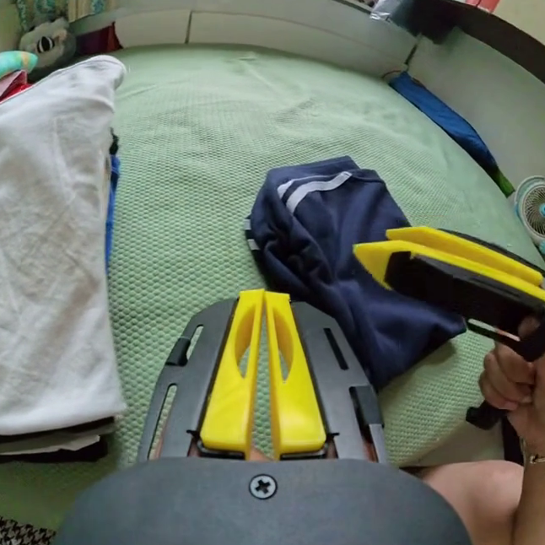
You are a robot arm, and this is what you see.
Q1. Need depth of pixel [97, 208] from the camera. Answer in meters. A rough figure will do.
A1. 0.15

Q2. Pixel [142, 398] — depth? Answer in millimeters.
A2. 172

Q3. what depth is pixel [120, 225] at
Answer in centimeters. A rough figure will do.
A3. 24

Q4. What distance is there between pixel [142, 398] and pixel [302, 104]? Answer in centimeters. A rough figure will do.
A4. 67

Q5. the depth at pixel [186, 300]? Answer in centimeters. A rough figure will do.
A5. 22

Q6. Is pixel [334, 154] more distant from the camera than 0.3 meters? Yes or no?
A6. Yes.

